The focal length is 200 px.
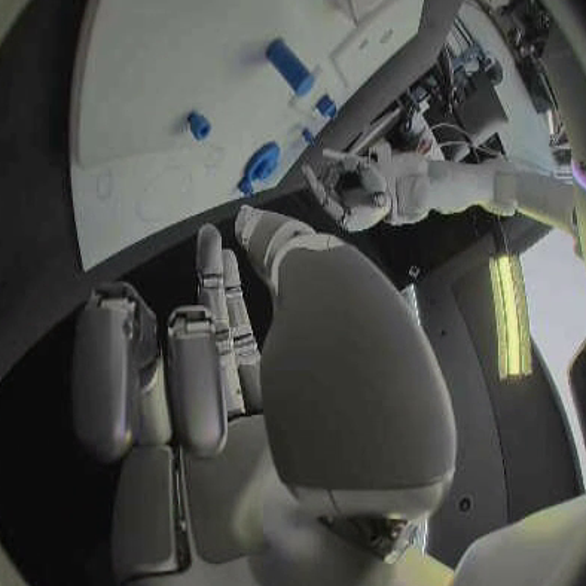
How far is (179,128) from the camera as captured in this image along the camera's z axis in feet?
0.392

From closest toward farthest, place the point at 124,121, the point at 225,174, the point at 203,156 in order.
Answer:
the point at 124,121
the point at 203,156
the point at 225,174

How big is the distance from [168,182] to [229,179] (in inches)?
4.33

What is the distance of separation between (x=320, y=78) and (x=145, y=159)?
0.675 ft

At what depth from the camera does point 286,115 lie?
8.73 inches

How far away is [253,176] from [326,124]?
0.194 m

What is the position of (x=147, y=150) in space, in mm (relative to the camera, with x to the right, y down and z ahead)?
(-106, -85, 110)

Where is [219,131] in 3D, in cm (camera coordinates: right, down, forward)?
(-6.9, -12.3, 16.0)

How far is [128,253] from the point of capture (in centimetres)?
20.2

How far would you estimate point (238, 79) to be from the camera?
0.401 feet

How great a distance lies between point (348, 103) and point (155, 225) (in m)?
0.383

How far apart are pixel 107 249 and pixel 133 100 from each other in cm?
13.1

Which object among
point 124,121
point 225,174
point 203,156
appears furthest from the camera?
point 225,174

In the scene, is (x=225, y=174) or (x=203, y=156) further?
(x=225, y=174)

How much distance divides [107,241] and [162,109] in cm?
11.7

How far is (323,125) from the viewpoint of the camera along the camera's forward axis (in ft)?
1.114

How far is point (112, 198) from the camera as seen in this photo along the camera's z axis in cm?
11.3

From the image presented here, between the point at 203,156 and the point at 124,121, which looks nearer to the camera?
the point at 124,121

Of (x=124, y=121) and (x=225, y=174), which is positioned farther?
(x=225, y=174)

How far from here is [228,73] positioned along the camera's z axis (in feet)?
0.361

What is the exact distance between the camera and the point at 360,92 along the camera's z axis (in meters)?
0.310

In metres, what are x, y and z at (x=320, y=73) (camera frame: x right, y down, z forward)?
(0.035, -0.205, 0.181)

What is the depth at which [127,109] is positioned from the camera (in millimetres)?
73
